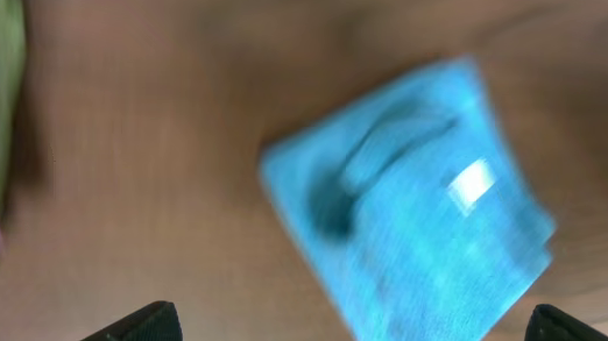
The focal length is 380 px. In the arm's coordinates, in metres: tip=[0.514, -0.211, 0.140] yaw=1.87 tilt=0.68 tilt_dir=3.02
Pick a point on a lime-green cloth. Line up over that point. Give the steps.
Lime-green cloth: pixel (2, 1)
Going straight down, the gripper lands at: (272, 277)
Gap right in the picture: about -0.146 m
Gap up in the picture: about 0.141 m
Picture right, in the arm's axes = (cos(yaw), sin(yaw)) = (cos(1.87), sin(1.87)) = (-0.295, 0.956)
Picture up, in the arm's axes = (-sin(yaw), cos(yaw)) = (-0.956, -0.295)
Move = gap right * picture right + gap up * picture up = -0.146 * (-0.295, 0.956) + 0.141 * (-0.956, -0.295) = (-0.092, -0.181) m
Goal = tip + move = (0.514, -0.211) + (-0.092, -0.181) = (0.422, -0.392) m
Distance to move = sqrt((-0.092)^2 + (-0.181)^2) = 0.203 m
Lined up to begin with (within 0.02 m)? 0.203 >= 0.02, so no
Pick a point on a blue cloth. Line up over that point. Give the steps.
Blue cloth: pixel (417, 221)
Going straight down, the gripper lands at: (272, 277)
Gap right in the picture: about 0.089 m
Gap up in the picture: about 0.035 m
Picture right, in the arm's axes = (cos(yaw), sin(yaw)) = (cos(1.87), sin(1.87)) = (-0.295, 0.956)
Picture up, in the arm's axes = (-sin(yaw), cos(yaw)) = (-0.956, -0.295)
Move = gap right * picture right + gap up * picture up = 0.089 * (-0.295, 0.956) + 0.035 * (-0.956, -0.295) = (-0.060, 0.075) m
Goal = tip + move = (0.514, -0.211) + (-0.060, 0.075) = (0.454, -0.136) m
Distance to move = sqrt((-0.060)^2 + 0.075^2) = 0.096 m
Lined up to begin with (within 0.02 m)? 0.096 >= 0.02, so no
